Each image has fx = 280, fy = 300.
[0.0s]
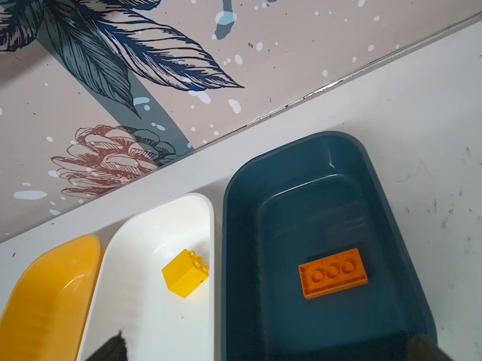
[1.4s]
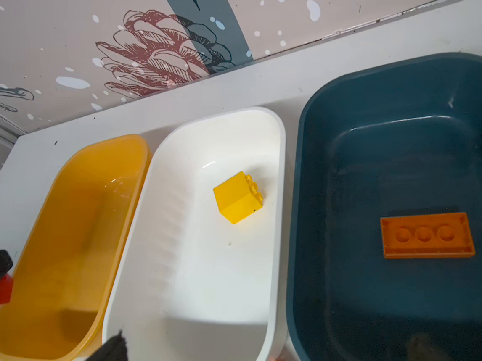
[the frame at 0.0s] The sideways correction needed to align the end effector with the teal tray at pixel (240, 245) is 31 millimetres left.
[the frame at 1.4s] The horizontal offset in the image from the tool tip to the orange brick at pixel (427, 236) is 130 millimetres right.
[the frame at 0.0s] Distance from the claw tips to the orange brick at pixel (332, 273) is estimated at 204 millimetres.
